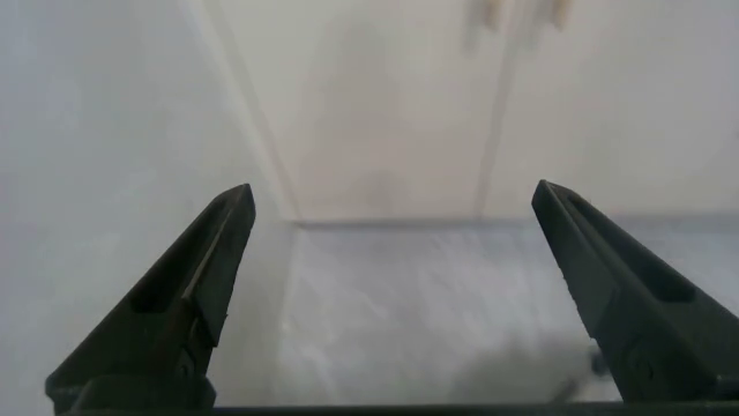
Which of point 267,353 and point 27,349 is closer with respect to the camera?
point 27,349

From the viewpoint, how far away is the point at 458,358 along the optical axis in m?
0.765

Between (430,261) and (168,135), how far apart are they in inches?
24.79

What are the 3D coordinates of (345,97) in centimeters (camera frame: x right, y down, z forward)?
(-3.0, -18.4, 59.1)

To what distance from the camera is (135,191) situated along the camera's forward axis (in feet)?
1.347

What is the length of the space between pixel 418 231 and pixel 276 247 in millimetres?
358

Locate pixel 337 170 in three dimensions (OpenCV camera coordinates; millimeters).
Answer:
(-53, -85, 721)

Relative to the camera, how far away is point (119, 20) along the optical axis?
0.389m

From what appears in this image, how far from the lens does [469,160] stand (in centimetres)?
68.9

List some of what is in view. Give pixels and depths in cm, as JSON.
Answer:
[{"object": "floor", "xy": [403, 302], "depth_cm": 85.1}]

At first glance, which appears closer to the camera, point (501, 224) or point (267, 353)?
point (267, 353)

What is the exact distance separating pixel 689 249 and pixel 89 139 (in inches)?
45.34

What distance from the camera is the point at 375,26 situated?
499mm

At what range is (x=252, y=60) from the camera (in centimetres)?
54.8

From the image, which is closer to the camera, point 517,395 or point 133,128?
point 133,128

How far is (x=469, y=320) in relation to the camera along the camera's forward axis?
0.812 meters

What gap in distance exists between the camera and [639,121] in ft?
1.991

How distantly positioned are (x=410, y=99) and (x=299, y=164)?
0.247 meters
